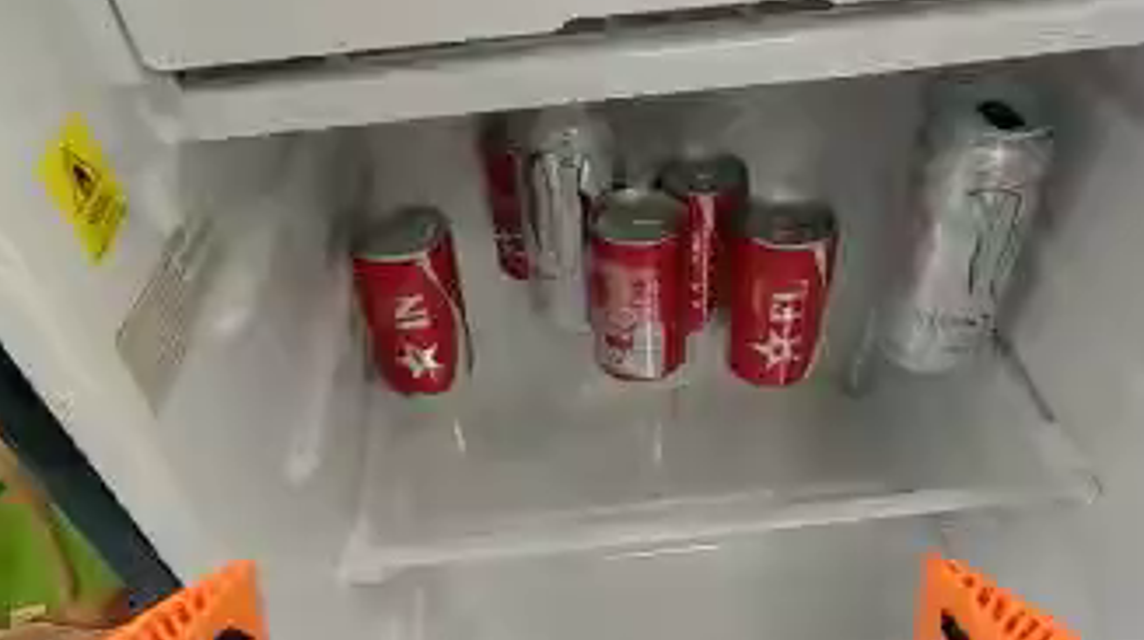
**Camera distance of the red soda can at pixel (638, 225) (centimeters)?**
45.3 cm

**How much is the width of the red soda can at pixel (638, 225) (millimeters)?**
51 mm

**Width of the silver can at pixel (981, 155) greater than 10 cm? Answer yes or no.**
no

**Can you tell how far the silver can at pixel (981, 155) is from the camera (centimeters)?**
39.8 cm

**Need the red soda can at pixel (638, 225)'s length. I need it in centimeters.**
11.0 cm

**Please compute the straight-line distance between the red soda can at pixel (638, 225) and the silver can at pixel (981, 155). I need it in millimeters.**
171 mm

